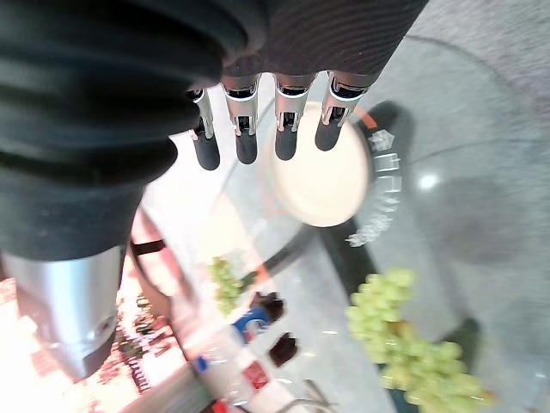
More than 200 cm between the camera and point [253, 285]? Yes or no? No
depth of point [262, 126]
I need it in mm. The range from the camera to point [262, 126] is 524 mm.
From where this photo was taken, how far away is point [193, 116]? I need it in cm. In this image, the depth of point [193, 116] is roughly 6.7 cm.
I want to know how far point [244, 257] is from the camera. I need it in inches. The camera is separated from point [244, 257] by 29.2 in.
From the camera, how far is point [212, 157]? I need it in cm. Point [212, 157] has a depth from the camera of 16.1 cm.
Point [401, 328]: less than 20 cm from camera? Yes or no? No
